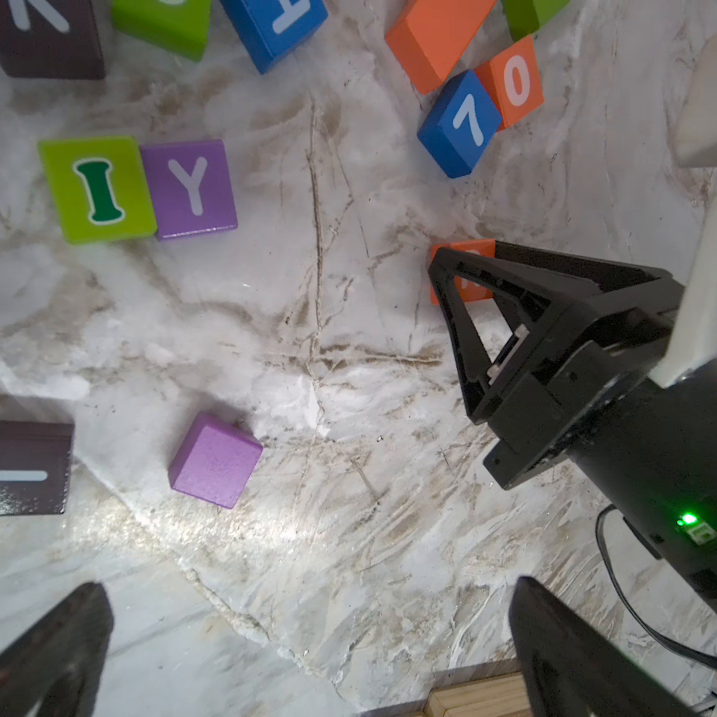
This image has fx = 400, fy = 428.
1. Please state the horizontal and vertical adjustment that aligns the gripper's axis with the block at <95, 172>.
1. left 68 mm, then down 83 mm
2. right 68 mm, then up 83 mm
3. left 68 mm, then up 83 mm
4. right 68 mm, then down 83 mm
3.
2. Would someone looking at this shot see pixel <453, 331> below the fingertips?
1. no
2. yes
1.
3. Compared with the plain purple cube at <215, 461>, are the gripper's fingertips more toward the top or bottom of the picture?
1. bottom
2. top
1.
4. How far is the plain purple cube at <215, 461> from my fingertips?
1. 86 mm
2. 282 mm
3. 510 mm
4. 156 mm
1.
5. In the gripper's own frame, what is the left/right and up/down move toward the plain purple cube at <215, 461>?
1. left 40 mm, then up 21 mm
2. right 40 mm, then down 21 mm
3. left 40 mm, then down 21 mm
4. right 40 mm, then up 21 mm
3.
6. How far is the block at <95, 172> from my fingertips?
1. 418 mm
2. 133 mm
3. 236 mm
2.
